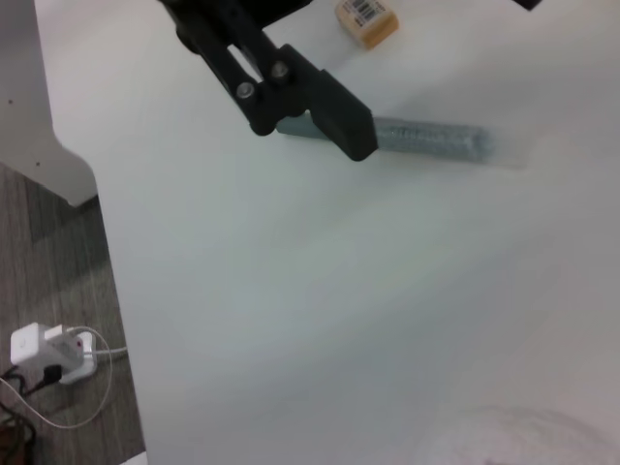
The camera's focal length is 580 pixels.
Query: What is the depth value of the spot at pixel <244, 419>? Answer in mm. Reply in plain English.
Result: The z-distance from the camera to the spot at pixel <244, 419> is 265 millimetres.
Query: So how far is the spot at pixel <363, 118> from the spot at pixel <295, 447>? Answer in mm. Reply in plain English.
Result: As the crow flies, the spot at pixel <363, 118> to the spot at pixel <295, 447> is 152 millimetres.
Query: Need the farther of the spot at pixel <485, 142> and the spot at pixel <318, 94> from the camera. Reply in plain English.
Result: Comparing the spot at pixel <318, 94> and the spot at pixel <485, 142>, the more distant object is the spot at pixel <485, 142>.
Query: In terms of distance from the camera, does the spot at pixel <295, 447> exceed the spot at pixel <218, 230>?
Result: no
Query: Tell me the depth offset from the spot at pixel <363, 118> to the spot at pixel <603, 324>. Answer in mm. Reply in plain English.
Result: The spot at pixel <603, 324> sits deeper in the scene than the spot at pixel <363, 118>, by 57 millimetres.
